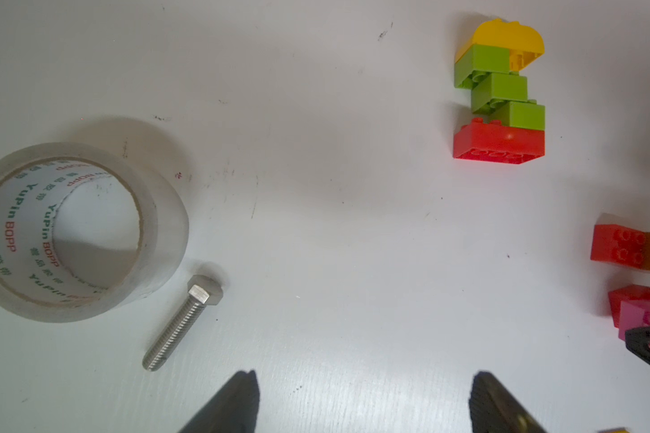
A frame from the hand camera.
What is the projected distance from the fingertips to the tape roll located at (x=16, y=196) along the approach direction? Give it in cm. 10.0 cm
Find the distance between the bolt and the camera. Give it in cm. 20.2 cm
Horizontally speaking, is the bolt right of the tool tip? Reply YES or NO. NO
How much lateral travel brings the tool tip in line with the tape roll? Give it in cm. left: 20.3 cm
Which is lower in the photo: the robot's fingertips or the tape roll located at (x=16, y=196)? the robot's fingertips
